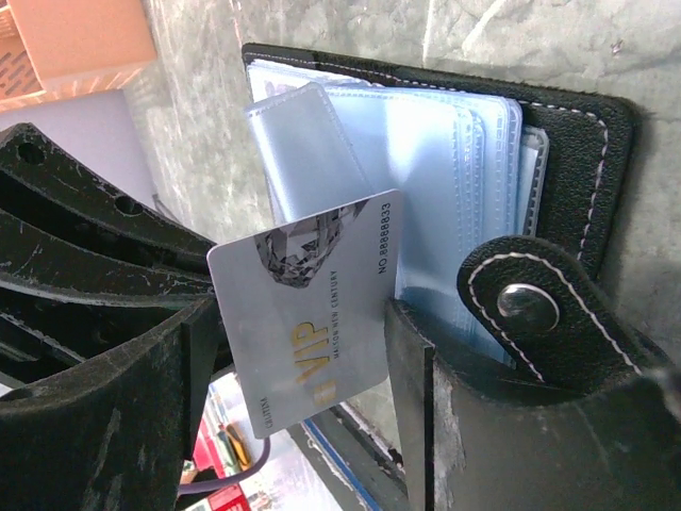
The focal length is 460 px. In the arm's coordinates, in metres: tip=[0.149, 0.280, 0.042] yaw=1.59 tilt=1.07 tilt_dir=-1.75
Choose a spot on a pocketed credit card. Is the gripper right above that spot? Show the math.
Pocketed credit card: pixel (302, 276)
Going straight down, the gripper lands at: (388, 276)
Error right in the image ≈ 0.013 m, ignoring height (the point only appears left of the landing spot because of the viewpoint)
Error up in the image ≈ 0.028 m
Image right, in the arm's axes = (cos(yaw), sin(yaw)) = (cos(1.59), sin(1.59)) = (-0.019, 1.000)
Image up, in the arm's axes = (-sin(yaw), cos(yaw)) = (-1.000, -0.019)
Move = error right * image right + error up * image up = 0.013 * (-0.019, 1.000) + 0.028 * (-1.000, -0.019) = (-0.028, 0.012) m
Target = tip + move = (0.149, 0.280) + (-0.028, 0.012) = (0.121, 0.292) m
Distance to move = sqrt((-0.028)^2 + 0.012^2) = 0.030 m
Lined up (within 0.02 m)? 0.030 >= 0.02, so no
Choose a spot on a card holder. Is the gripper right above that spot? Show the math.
Card holder: pixel (587, 121)
Going straight down, the gripper lands at: (388, 276)
Error right in the image ≈ 0.049 m
Error up in the image ≈ 0.077 m
Image right, in the arm's axes = (cos(yaw), sin(yaw)) = (cos(1.59), sin(1.59)) = (-0.019, 1.000)
Image up, in the arm's axes = (-sin(yaw), cos(yaw)) = (-1.000, -0.019)
Move = error right * image right + error up * image up = 0.049 * (-0.019, 1.000) + 0.077 * (-1.000, -0.019) = (-0.078, 0.048) m
Target = tip + move = (0.149, 0.280) + (-0.078, 0.048) = (0.071, 0.328) m
Distance to move = sqrt((-0.078)^2 + 0.048^2) = 0.092 m
Lined up (within 0.02 m)? 0.092 >= 0.02, so no
